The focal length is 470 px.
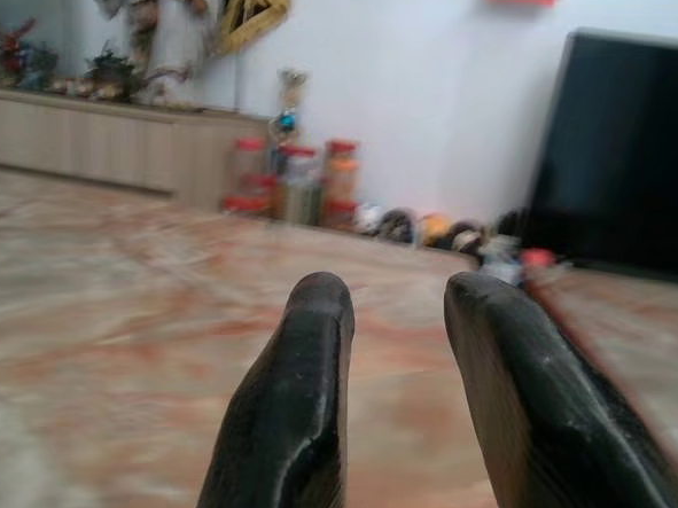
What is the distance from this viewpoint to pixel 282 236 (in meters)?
0.795

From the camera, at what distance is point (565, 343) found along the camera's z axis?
6.7 cm

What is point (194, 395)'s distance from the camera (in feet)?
1.008

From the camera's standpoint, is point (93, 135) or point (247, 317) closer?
point (247, 317)

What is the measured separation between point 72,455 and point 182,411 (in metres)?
0.063

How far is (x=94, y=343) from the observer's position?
13.85 inches

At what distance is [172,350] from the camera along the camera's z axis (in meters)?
0.356

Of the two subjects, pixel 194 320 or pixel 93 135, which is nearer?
pixel 194 320

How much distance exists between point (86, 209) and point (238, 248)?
307mm

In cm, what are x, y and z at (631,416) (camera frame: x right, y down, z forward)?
(3.9, 2.2, 6.0)

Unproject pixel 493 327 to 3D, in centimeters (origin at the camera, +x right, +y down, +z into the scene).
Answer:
(2.5, 1.2, 7.4)

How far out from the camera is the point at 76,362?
325 mm

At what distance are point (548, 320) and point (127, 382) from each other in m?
0.306

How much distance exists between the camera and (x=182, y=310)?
0.421 metres

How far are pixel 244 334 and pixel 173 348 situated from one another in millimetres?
59

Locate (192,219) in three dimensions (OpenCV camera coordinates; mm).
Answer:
(-256, -60, 809)

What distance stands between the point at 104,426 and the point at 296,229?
0.578 meters

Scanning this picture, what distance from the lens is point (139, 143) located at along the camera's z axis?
3.310 ft

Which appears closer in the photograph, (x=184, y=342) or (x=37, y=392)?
(x=37, y=392)

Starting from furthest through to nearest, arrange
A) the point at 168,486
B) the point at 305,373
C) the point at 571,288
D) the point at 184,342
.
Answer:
the point at 571,288 → the point at 184,342 → the point at 168,486 → the point at 305,373

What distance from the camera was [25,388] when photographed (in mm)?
294

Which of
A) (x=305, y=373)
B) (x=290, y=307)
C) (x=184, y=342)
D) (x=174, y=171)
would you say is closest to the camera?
(x=305, y=373)

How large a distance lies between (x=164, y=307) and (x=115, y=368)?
0.102 m
